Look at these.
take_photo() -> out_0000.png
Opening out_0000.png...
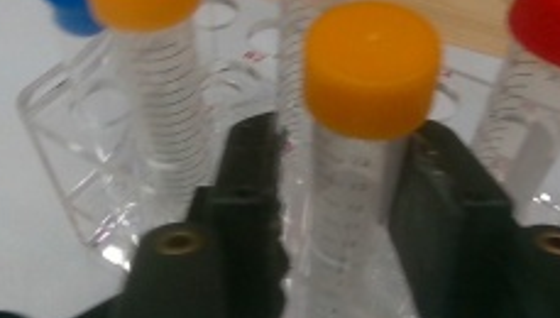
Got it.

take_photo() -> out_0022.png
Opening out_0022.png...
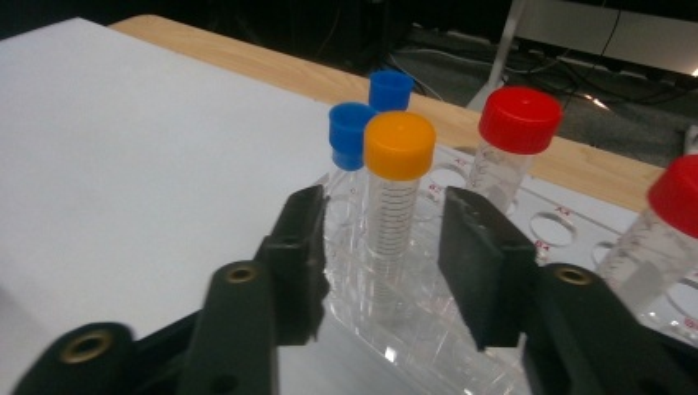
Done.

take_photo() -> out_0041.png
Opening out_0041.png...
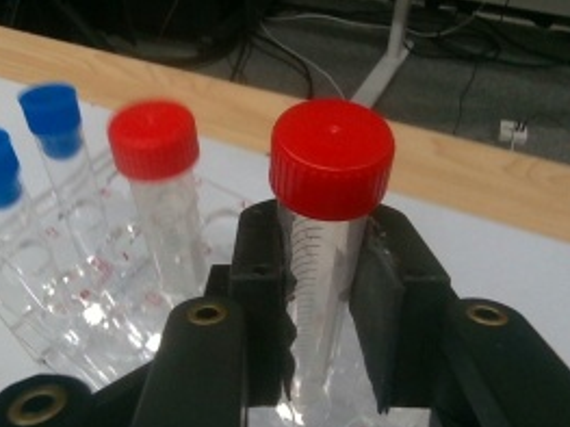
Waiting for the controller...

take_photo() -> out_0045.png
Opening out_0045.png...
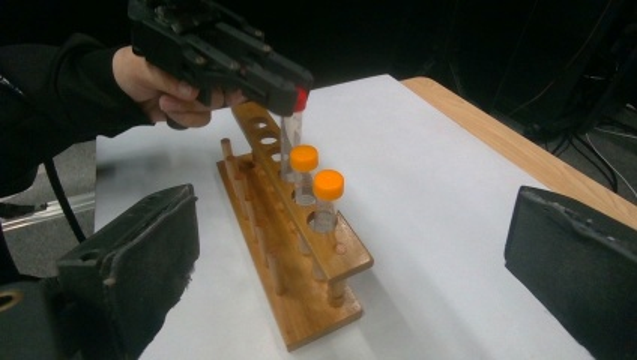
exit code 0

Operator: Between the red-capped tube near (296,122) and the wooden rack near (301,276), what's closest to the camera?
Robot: the red-capped tube
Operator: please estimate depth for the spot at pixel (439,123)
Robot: 50.1 centimeters
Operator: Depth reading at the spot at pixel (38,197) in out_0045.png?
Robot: 127.8 centimeters
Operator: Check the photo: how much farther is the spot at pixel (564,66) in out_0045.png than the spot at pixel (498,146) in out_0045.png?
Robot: 72.7 centimeters
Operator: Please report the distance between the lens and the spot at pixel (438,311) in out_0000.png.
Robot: 7.7 centimeters
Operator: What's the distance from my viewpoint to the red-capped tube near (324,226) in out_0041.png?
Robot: 7.0 centimeters
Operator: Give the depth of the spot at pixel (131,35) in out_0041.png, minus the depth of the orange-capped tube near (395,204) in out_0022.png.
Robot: 133.3 centimeters
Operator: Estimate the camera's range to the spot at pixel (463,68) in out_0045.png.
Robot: 147.4 centimeters
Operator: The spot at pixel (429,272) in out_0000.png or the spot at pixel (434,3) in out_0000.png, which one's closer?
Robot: the spot at pixel (429,272) in out_0000.png
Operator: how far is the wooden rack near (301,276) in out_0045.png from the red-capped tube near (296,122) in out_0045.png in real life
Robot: 13.6 centimeters
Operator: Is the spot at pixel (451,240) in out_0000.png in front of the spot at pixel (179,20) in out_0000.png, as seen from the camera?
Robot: yep
